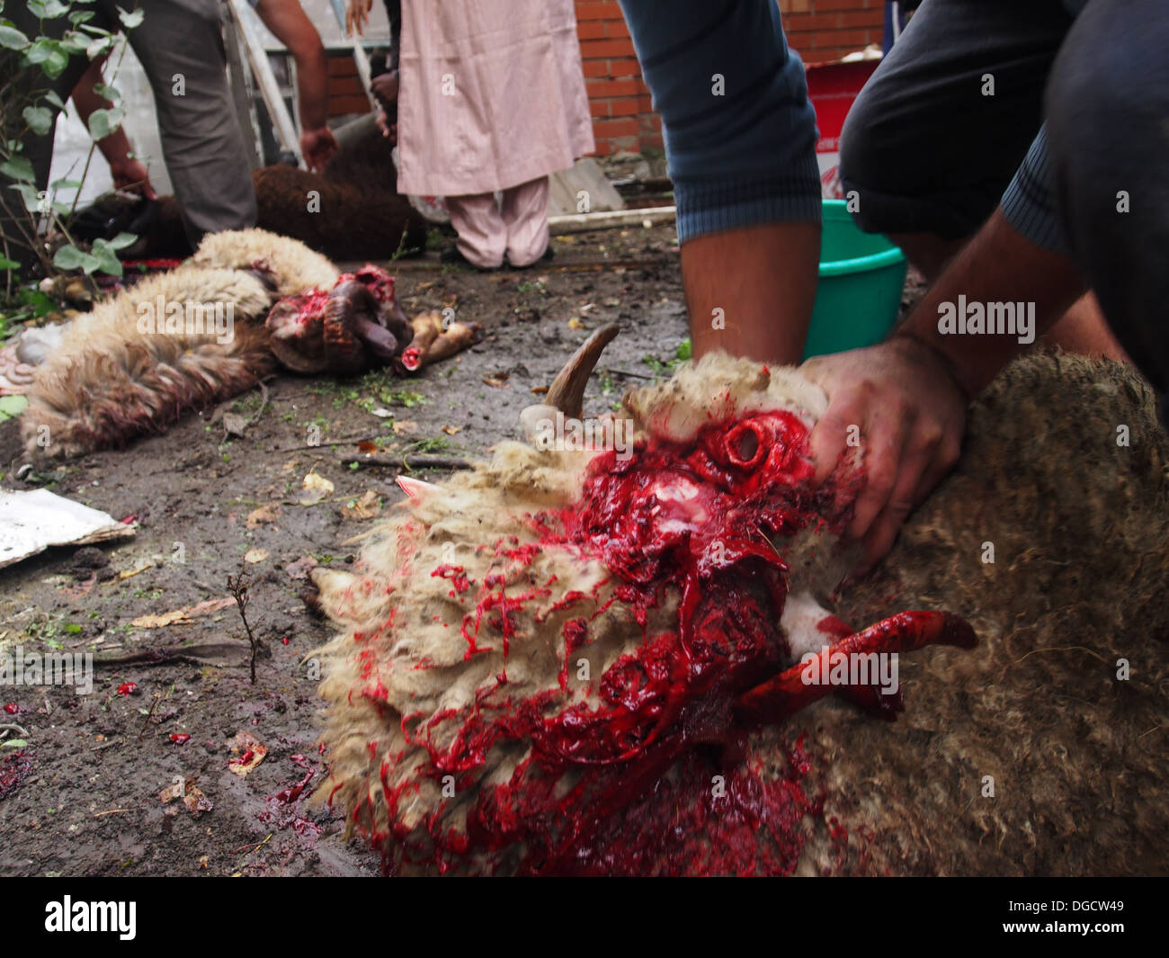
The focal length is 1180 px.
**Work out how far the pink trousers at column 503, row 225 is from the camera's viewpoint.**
296.4 centimetres

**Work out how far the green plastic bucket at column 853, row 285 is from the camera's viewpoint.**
169.1 centimetres

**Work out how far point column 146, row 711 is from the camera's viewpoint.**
111.3 centimetres

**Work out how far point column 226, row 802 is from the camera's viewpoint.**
98.7 centimetres

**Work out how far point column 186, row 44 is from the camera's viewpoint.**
228.7 centimetres

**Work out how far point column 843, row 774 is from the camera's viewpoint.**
68.2 centimetres

